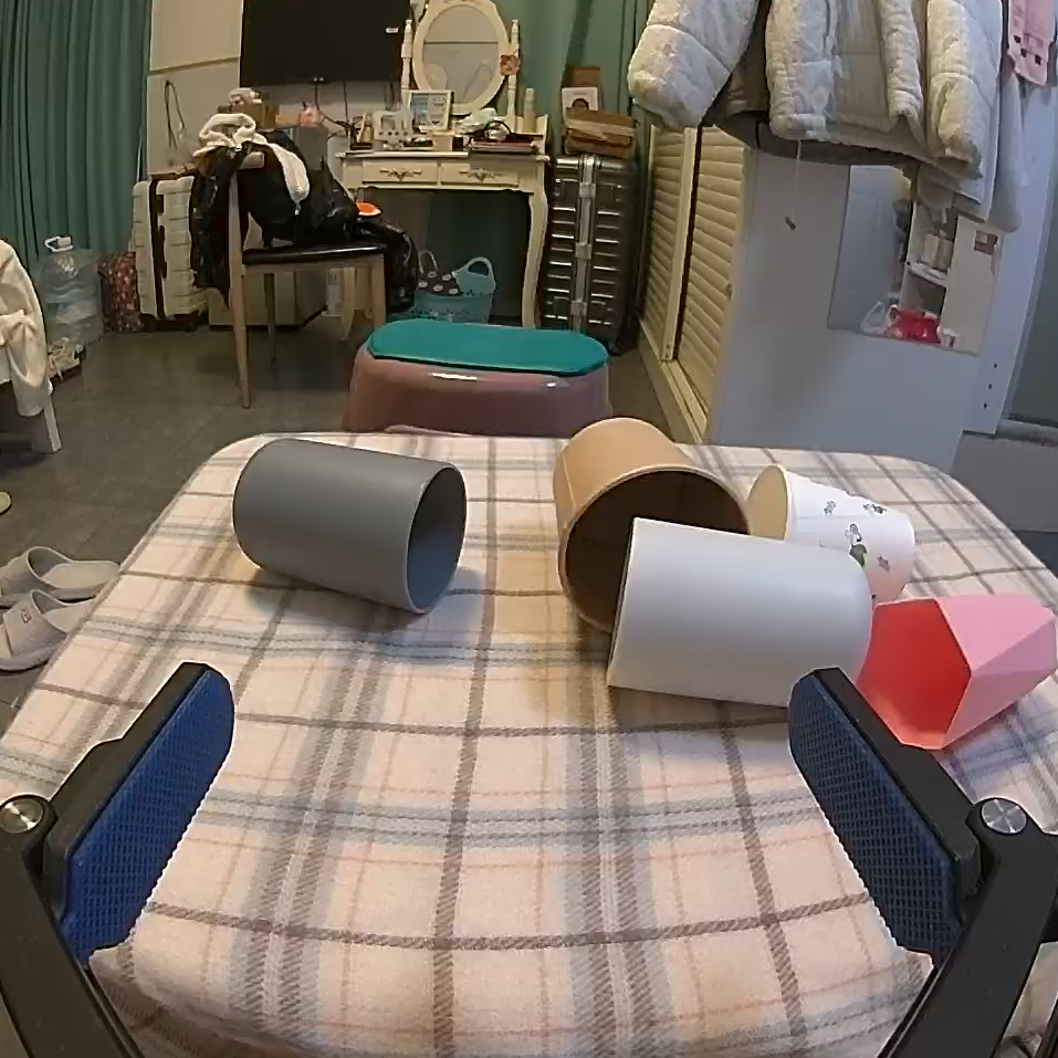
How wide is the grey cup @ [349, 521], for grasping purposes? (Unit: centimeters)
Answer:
~6.8 cm
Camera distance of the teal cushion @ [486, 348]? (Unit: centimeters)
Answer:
~86.7 cm
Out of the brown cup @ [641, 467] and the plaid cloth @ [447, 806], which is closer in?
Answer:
The plaid cloth
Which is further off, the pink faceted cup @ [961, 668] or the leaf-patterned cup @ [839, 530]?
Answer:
The leaf-patterned cup
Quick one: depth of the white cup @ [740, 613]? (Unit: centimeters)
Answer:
~24.3 cm
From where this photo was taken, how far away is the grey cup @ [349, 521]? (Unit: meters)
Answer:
~0.298 m
